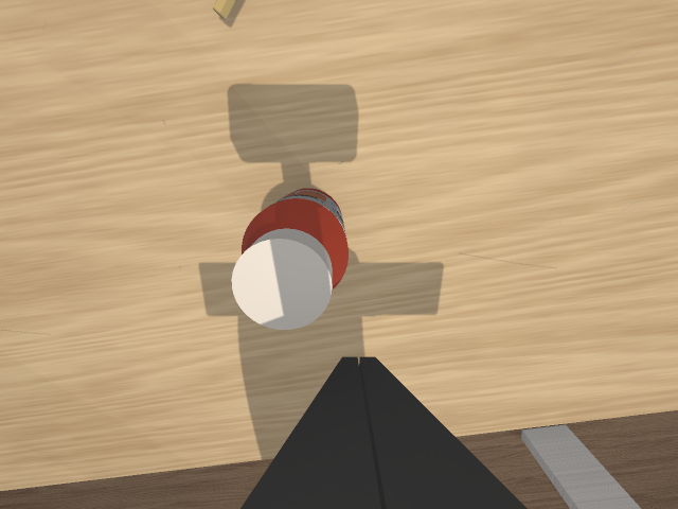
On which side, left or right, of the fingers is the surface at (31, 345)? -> Left for the surface at (31, 345).
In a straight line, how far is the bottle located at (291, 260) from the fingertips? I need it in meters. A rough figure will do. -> About 0.07 m.
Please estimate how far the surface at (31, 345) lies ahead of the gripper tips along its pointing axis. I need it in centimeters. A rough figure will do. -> 8 cm.
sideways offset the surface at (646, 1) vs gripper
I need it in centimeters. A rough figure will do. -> 16 cm right or so.
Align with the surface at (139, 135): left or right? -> Left, that's it.
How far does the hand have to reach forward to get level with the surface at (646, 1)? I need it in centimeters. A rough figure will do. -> Still 7 cm.
